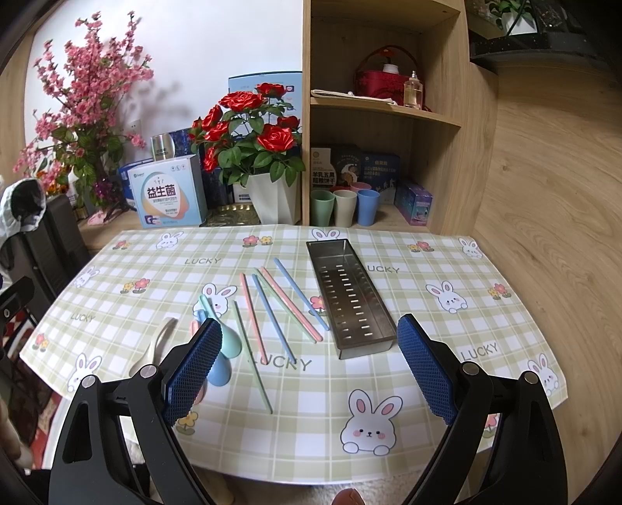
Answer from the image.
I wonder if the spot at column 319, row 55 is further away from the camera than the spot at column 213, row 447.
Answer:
yes
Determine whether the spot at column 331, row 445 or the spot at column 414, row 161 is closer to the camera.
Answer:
spot at column 331, row 445
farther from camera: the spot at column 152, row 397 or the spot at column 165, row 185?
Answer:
spot at column 165, row 185
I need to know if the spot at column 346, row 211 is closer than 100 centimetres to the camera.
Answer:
yes
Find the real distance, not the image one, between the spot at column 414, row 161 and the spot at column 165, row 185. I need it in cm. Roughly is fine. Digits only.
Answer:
91
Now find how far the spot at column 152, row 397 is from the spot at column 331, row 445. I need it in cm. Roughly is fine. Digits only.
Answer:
26
